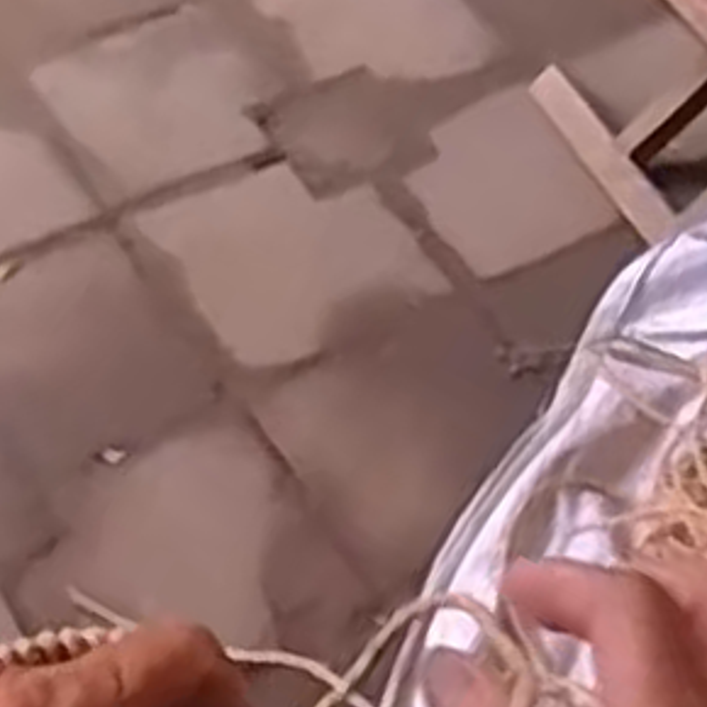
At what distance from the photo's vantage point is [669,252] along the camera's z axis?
4.069 feet

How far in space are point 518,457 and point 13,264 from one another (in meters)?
0.42

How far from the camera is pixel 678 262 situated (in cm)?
123.2

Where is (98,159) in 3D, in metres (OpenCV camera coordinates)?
(-0.206, -0.157, 1.358)

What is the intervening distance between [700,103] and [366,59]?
0.31 metres

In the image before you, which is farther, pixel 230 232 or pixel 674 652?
pixel 230 232

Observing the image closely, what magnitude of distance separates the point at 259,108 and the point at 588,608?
110.5 cm

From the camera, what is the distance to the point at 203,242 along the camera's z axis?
4.265 ft

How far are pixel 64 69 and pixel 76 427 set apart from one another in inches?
14.91

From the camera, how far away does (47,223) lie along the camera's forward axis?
130.4 centimetres

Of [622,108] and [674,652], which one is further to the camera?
[622,108]

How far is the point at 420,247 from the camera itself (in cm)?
131.1

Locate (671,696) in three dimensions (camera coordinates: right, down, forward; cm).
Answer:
(6.4, 6.9, 32.1)

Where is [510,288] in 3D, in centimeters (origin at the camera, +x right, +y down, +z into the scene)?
(12.4, -5.1, 127.7)

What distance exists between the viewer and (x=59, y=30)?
145.3 cm

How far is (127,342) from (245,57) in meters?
0.34

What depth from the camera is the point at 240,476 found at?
1.15 m

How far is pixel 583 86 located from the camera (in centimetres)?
140.3

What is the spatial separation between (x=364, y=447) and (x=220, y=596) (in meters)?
0.15

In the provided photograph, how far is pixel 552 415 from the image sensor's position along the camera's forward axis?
1.17 m
